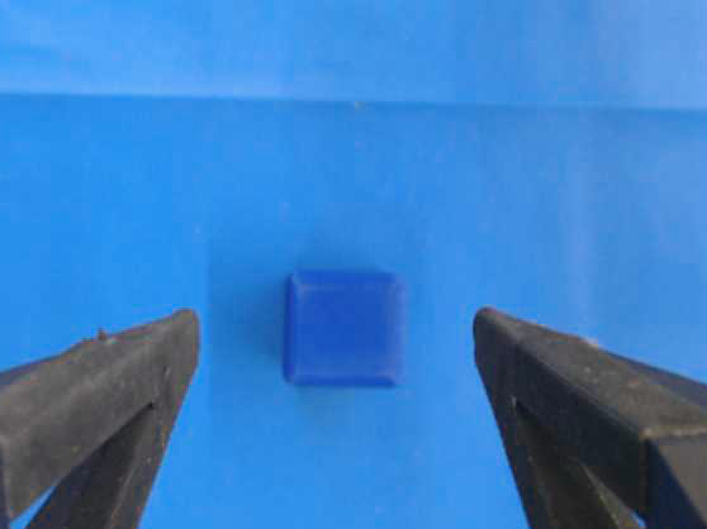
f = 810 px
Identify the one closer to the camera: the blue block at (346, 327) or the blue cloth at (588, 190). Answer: The blue block
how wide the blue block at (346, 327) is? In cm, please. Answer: 3.9 centimetres
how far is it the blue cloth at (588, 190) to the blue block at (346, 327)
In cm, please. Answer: 11.2 centimetres
